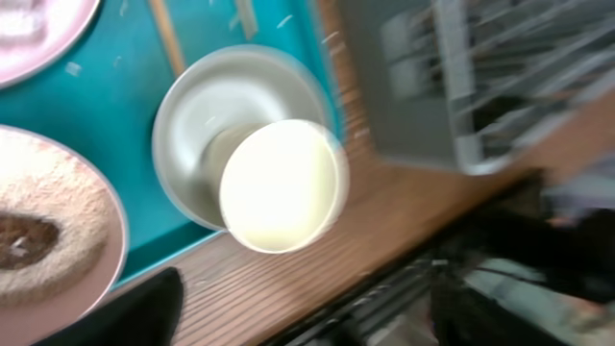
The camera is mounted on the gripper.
1. Will moving the gripper forward by 7 centimeters undershoot the white bowl located at (193, 115) at the fingertips? True or false?
True
2. With the white cup located at (283, 183) as the fixed target, is the white bowl located at (193, 115) moved down or up in the image?
Down
3. If the gripper moves to the left, does it get farther from the white bowl located at (193, 115)? True or false?
False
4. Which horizontal side of the white cup located at (283, 183) does the robot's hand occupy in the photo?
Right
